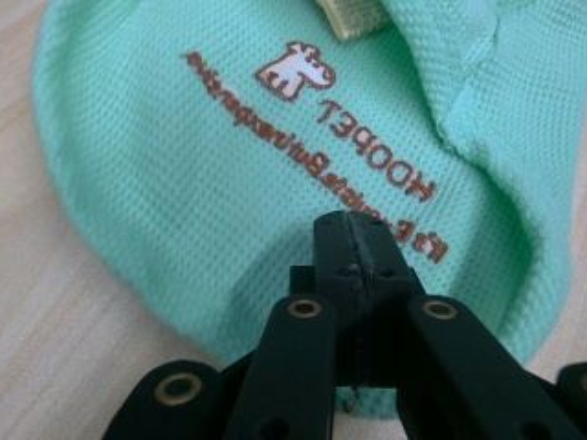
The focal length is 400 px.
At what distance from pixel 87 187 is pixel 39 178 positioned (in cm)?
3.1

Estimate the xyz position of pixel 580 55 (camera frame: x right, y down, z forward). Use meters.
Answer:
(0.114, -0.065, 0.152)

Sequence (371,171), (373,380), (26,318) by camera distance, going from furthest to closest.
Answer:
(371,171) > (26,318) > (373,380)

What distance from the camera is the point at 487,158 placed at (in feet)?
0.376

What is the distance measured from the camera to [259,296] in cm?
8.9

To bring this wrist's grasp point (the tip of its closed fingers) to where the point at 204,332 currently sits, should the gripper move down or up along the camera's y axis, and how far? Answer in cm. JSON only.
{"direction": "down", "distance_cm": 1.7}

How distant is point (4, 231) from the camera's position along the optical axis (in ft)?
0.348

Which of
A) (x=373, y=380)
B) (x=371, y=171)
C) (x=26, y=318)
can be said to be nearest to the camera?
(x=373, y=380)

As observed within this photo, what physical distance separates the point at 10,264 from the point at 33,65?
1.98 inches

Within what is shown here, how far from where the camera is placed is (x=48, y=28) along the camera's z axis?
0.098 meters

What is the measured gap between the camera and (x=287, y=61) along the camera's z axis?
131 mm

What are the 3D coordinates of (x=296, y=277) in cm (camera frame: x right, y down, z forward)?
(0.1, 1.2, 8.5)

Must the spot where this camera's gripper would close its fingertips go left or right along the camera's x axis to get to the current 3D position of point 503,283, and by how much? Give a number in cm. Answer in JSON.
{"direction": "right", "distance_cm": 3.7}

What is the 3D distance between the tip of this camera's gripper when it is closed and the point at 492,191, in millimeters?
49

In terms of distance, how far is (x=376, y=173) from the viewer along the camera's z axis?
120mm

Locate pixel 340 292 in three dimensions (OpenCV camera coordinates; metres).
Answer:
(0.009, 0.014, 0.076)

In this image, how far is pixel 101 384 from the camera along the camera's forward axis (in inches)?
3.82

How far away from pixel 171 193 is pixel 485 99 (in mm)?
96

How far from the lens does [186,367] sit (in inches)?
2.40

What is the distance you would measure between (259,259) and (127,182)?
36 mm

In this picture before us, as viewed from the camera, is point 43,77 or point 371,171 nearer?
point 43,77

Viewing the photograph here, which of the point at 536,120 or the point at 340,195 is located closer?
the point at 340,195

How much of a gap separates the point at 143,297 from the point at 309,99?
3.03 inches

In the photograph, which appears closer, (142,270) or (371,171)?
(142,270)

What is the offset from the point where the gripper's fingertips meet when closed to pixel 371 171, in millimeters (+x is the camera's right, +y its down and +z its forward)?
(8, -21, 8)

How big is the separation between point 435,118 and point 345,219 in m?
0.053

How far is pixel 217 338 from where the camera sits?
0.279 feet
